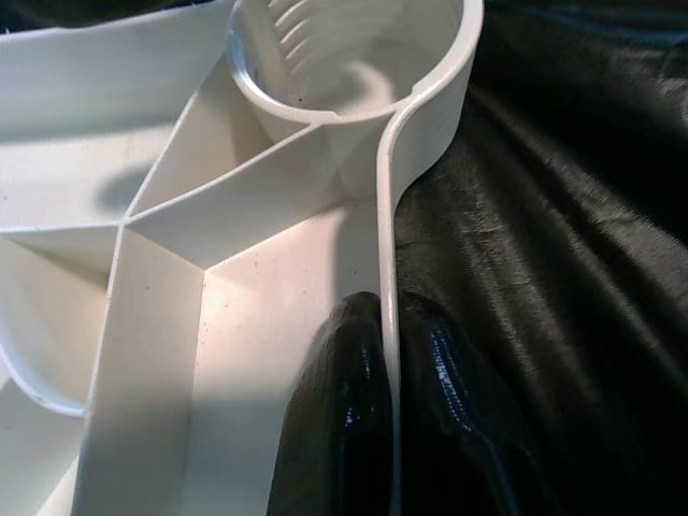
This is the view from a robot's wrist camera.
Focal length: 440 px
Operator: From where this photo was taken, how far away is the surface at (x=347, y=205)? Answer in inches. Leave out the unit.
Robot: 4.9
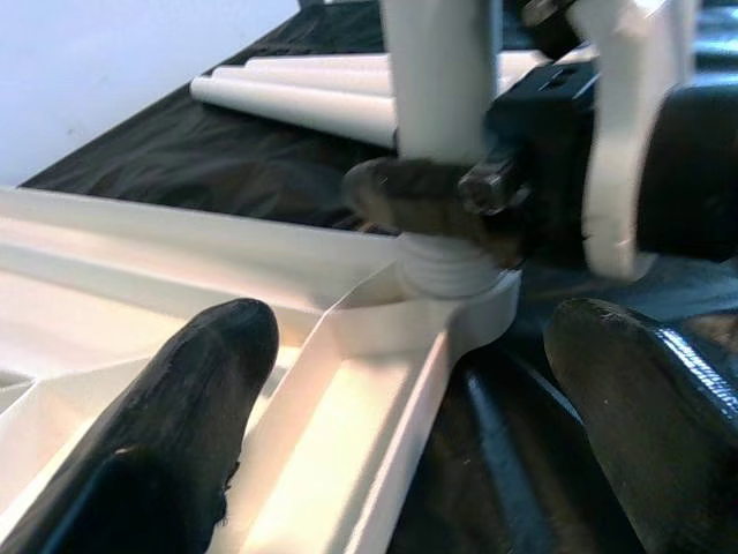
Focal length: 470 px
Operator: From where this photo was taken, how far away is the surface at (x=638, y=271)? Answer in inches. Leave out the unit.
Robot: 4.7
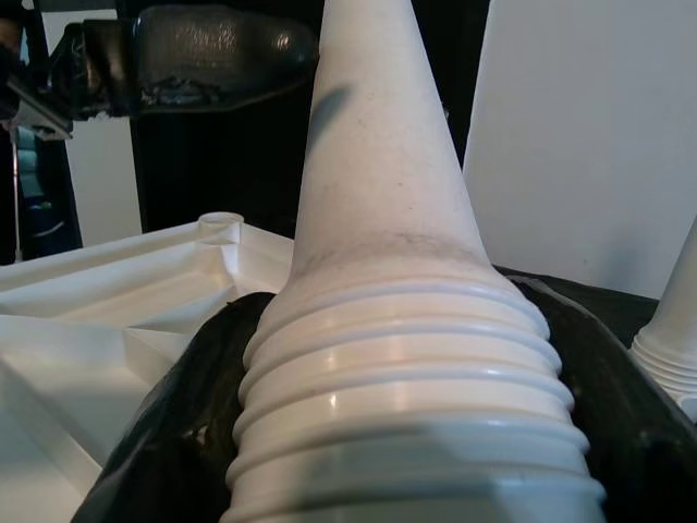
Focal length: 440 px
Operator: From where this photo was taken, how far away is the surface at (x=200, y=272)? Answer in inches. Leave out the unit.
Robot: 18.1
